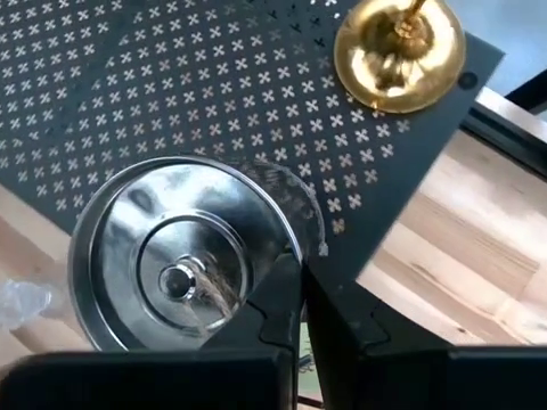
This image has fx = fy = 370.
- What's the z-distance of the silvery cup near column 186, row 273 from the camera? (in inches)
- 4.8 in from the camera.
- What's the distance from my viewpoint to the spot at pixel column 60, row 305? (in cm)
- Estimated at 32.5 cm.
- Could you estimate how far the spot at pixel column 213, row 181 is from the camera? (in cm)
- 12.4 cm from the camera.
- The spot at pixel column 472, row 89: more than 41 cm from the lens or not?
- No.
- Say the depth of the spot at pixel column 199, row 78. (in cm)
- That's 21.5 cm.
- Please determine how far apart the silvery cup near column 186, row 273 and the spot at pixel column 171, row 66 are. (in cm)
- About 14.6 cm.
